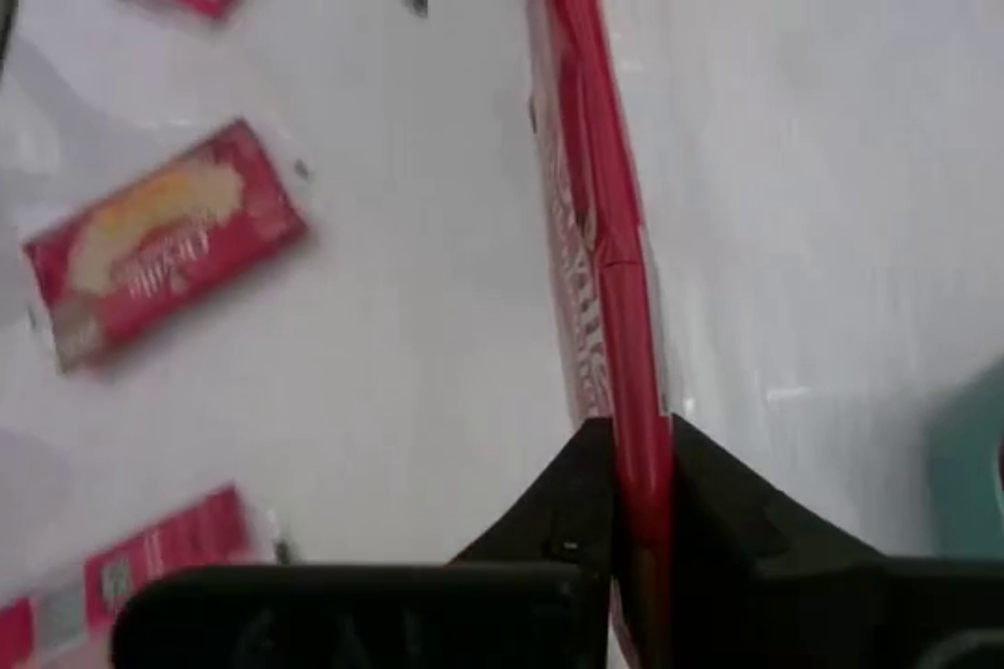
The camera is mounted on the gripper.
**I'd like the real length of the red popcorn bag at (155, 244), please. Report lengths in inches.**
Around 6 in long.

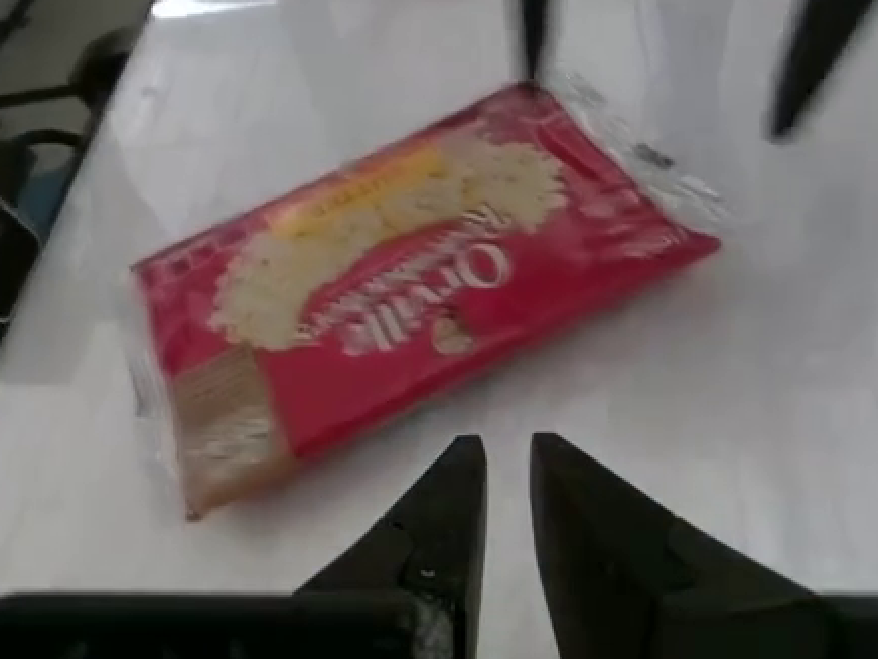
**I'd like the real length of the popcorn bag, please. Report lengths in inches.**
Around 6 in long.

